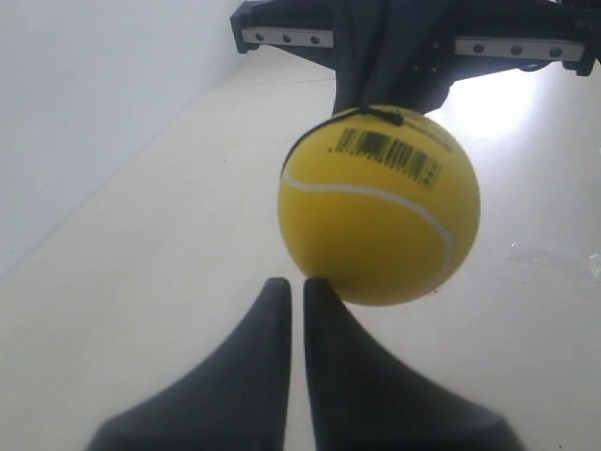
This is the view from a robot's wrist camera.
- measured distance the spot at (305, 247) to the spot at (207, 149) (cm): 59.2
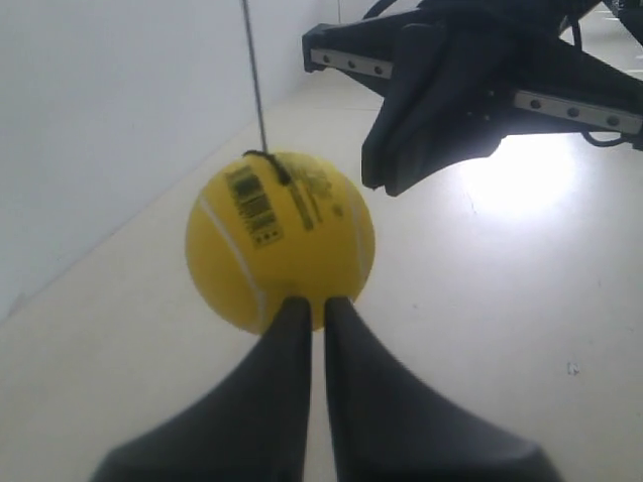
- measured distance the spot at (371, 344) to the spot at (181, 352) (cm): 34.7
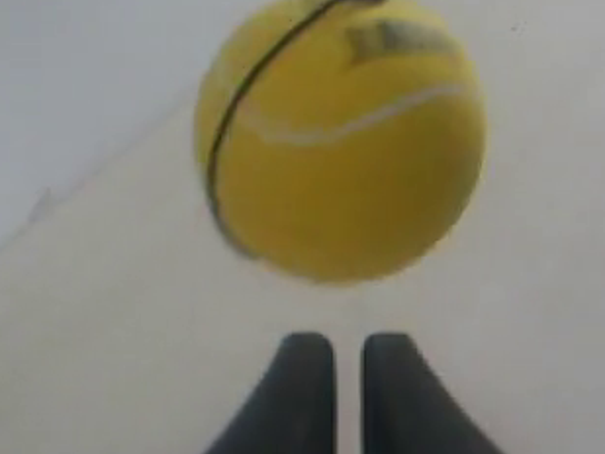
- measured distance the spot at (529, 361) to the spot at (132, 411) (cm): 17.8
